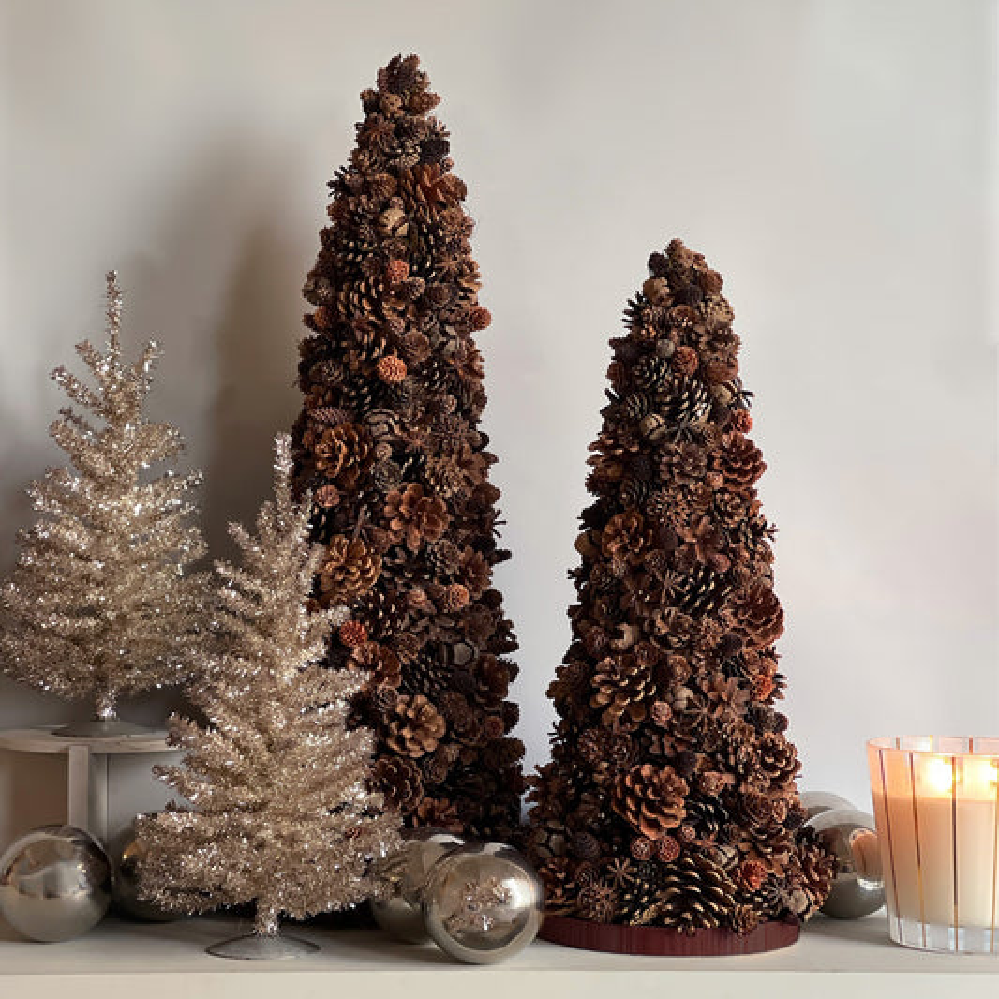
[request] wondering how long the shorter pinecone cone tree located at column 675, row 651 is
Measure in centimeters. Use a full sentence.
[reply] The length of the shorter pinecone cone tree located at column 675, row 651 is about 38.9 cm.
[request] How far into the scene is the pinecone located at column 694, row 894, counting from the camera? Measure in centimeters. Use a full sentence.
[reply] In camera coordinates, the pinecone located at column 694, row 894 has a depth of 116.8 cm.
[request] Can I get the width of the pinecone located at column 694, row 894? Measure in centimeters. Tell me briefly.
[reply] The pinecone located at column 694, row 894 measures 4.2 cm across.
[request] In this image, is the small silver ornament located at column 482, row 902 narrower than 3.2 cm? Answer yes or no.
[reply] no
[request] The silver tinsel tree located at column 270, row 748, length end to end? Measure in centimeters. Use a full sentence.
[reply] Judging from the image, the silver tinsel tree located at column 270, row 748 is about 28.5 cm long.
